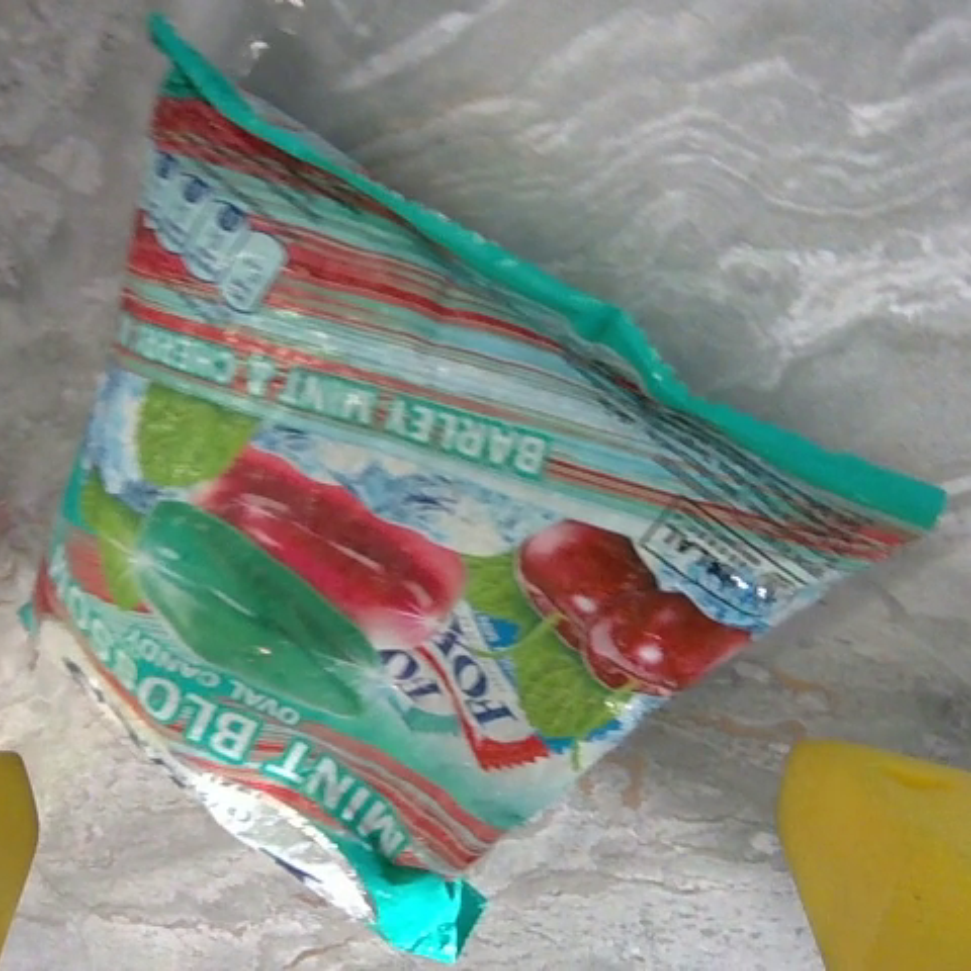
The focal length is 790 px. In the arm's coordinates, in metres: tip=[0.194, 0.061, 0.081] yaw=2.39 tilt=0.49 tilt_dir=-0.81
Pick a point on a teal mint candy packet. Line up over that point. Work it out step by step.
Teal mint candy packet: at (417, 569)
Going straight down, the gripper lands at: (505, 644)
Gap right in the image ≈ -0.015 m
Gap up in the image ≈ 0.010 m
Image right, in the arm's axes = (cos(yaw), sin(yaw)) = (cos(2.39), sin(2.39)) = (-0.731, 0.683)
Image up, in the arm's axes = (-sin(yaw), cos(yaw)) = (-0.683, -0.731)
Move = gap right * image right + gap up * image up = -0.015 * (-0.731, 0.683) + 0.010 * (-0.683, -0.731) = (0.004, -0.018) m
New position = tip + move = (0.194, 0.061) + (0.004, -0.018) = (0.198, 0.043) m
Distance to move = sqrt(0.004^2 + (-0.018)^2) = 0.018 m
Lined up to begin with (within 0.02 m)? 0.018 < 0.02, so yes
